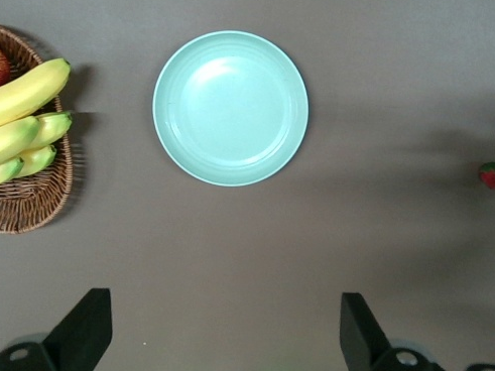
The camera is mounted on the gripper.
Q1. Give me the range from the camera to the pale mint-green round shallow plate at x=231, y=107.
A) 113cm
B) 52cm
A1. B

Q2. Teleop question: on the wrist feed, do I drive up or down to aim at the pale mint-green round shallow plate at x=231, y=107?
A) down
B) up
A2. B

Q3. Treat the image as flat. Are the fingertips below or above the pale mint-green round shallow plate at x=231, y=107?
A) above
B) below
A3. B

